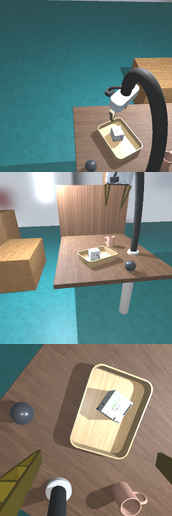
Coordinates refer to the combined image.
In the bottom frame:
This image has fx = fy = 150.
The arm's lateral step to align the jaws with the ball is 177 millimetres to the left.
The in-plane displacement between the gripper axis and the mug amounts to 128 millimetres to the right and 276 millimetres down.
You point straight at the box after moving 77 millimetres to the right and 3 millimetres up.
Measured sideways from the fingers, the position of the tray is 47 millimetres to the right.
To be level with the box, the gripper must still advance 300 millimetres.
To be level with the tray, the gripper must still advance 362 millimetres.
